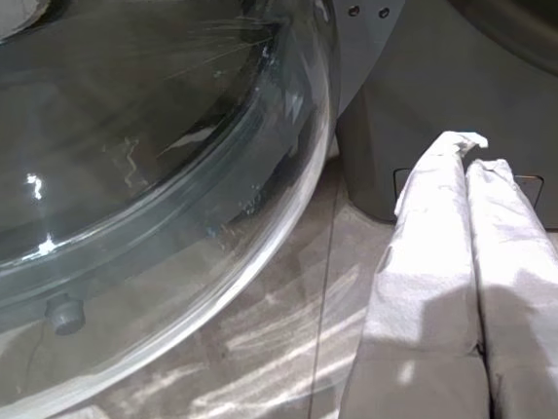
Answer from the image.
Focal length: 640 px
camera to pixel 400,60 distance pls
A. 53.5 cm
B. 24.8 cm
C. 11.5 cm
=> A
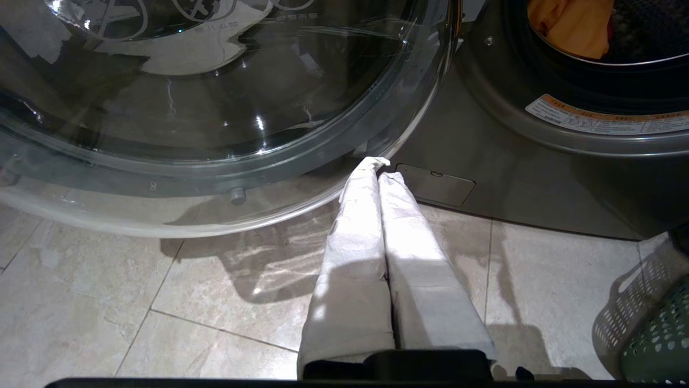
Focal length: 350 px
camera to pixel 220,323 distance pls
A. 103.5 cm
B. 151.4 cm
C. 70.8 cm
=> C
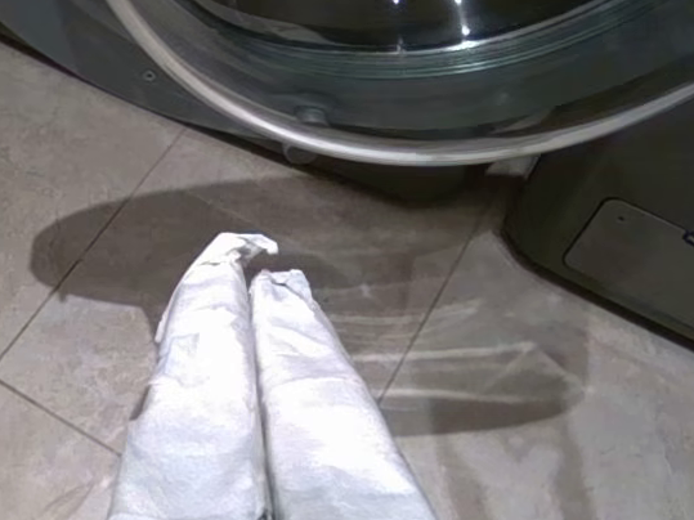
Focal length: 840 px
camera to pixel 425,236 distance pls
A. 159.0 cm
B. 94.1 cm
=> B
